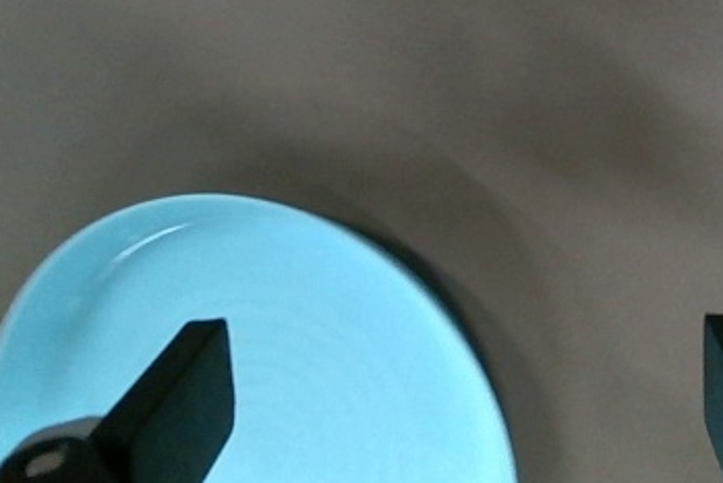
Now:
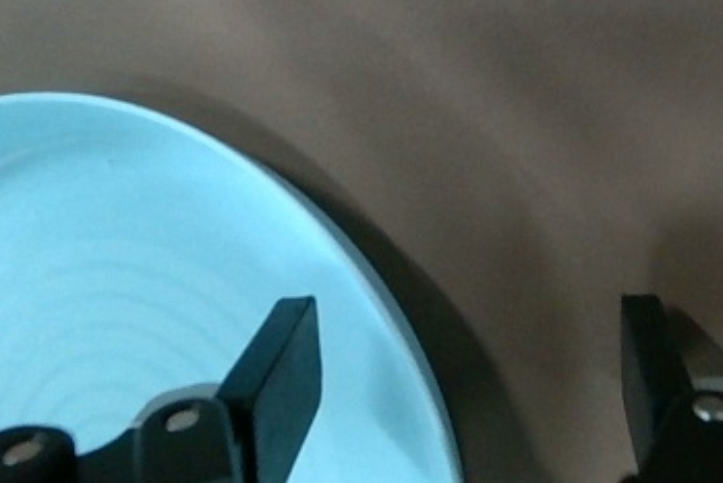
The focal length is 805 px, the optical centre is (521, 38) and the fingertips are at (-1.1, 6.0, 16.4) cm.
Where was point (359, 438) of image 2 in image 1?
[410, 406]
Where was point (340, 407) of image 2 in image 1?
[392, 382]
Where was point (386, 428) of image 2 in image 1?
[434, 395]
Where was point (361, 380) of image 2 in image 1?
[410, 358]
